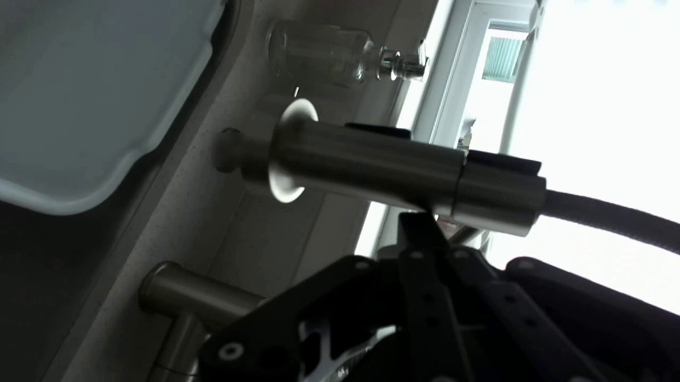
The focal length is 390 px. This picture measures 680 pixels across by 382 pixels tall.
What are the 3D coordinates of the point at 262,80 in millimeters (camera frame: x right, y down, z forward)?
(-102, -141, 494)

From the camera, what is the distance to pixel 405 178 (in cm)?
15.2

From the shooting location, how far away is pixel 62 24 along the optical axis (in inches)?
16.71

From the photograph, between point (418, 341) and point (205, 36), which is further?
point (205, 36)

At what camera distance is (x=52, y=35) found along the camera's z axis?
41.9 cm

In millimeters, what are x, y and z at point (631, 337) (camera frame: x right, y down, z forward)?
(71, 36, 96)

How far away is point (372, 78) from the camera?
1.615 ft

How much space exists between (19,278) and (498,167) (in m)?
0.362

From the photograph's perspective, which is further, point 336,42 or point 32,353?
point 336,42

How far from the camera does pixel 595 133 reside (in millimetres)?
521

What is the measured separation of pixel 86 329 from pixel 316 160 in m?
0.310

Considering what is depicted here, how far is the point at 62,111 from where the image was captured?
38.5 centimetres

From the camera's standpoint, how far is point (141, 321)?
385 millimetres

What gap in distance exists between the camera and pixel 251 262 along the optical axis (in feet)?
1.519

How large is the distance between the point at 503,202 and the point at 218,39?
39.4cm

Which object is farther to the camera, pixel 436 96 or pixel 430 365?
pixel 436 96

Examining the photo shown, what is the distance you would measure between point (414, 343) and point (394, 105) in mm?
434

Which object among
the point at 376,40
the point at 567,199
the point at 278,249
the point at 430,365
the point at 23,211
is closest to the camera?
the point at 430,365

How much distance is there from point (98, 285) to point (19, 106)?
0.653ft

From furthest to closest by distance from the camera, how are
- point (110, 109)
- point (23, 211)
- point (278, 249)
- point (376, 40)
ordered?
point (376, 40), point (278, 249), point (110, 109), point (23, 211)

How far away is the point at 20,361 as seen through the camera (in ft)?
1.039

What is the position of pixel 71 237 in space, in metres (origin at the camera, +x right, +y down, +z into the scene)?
(-0.237, 0.040, 0.340)

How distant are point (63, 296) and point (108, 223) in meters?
0.072
